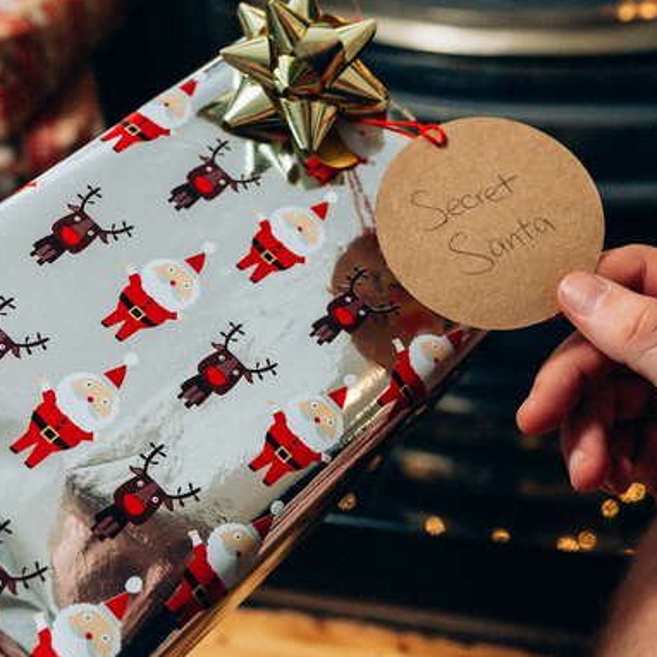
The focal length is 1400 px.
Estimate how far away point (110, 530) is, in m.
0.436
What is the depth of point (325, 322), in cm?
47.3
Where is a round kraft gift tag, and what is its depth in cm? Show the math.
Position in the image: (489, 222)
Endpoints: (375, 212), (604, 231)
Span in pixels = sqrt((604 - 375)^2 + (231 - 212)^2) = 230 px
True span ≈ 7.5 cm
Depth = focal length * true span / span in pixels = 1400 * 7.5 / 230 = 45.7 cm
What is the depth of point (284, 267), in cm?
47.7
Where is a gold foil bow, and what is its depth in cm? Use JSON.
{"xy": [300, 79], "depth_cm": 47.5}
